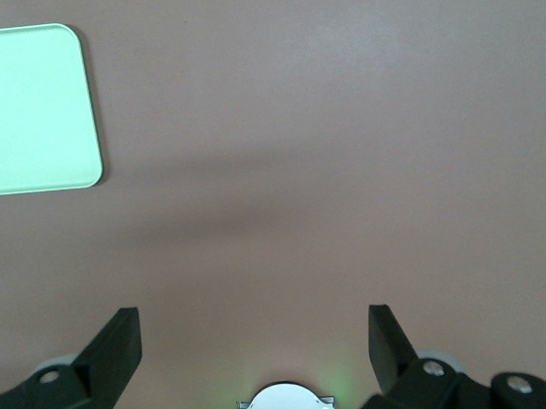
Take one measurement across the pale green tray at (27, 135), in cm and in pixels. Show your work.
Real size ~ 27.0 cm
Edge pixels: (16, 28), (30, 192)
Size in the image = sqrt((30 - 16)**2 + (192 - 28)**2) = 165 px
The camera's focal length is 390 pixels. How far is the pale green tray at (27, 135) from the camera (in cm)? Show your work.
Depth = focal length * real size / size in the image = 390 * 27.0 / 165 = 63.8 cm
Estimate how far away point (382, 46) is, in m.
0.600
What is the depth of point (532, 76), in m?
0.600
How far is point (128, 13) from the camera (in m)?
0.604
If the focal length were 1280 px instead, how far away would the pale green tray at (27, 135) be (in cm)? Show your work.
Depth = focal length * real size / size in the image = 1280 * 27.0 / 165 = 209.5 cm
